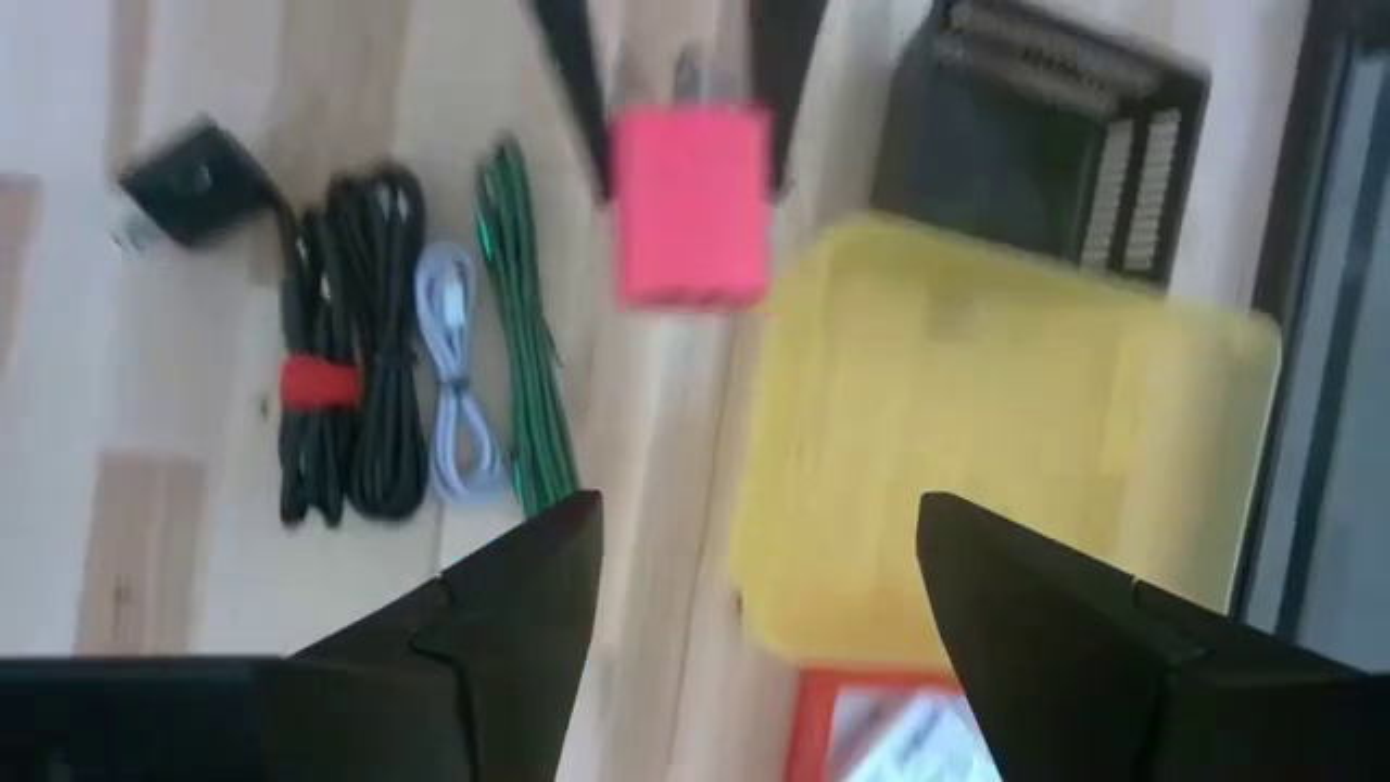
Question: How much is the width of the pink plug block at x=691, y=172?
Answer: 3.2 centimeters

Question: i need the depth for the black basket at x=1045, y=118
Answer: 37.8 centimeters

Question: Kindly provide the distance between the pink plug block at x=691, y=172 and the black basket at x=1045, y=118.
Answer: 31.5 centimeters

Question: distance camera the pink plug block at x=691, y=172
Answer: 14.9 centimeters

